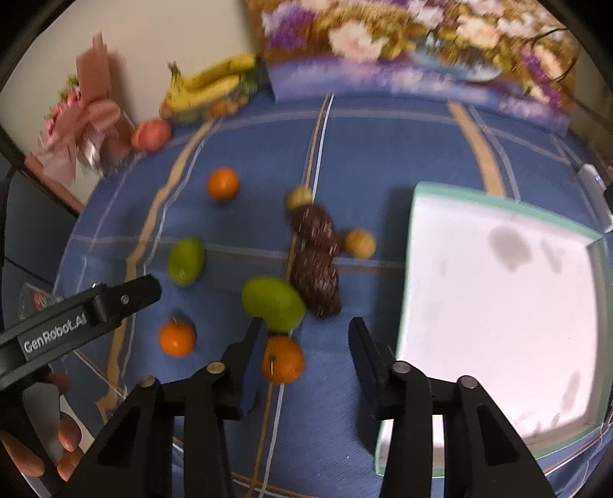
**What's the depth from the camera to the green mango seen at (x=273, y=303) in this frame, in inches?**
6.5 in

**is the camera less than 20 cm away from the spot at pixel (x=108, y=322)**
Yes

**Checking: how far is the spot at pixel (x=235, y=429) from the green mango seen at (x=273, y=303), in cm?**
12.0 cm

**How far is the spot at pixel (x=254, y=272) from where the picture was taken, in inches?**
8.4 in

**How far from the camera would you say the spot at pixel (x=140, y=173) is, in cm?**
36.1 cm

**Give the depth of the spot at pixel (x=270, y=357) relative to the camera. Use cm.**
15.6 cm

